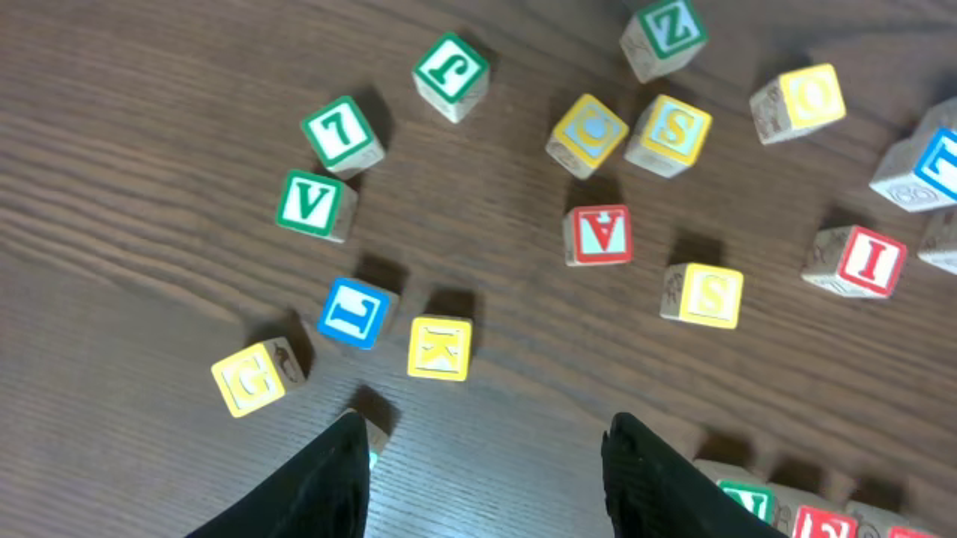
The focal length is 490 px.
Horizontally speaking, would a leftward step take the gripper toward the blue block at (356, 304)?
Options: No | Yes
Yes
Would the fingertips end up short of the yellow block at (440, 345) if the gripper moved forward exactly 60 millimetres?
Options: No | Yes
Yes
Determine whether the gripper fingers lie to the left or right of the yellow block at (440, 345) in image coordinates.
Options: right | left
right
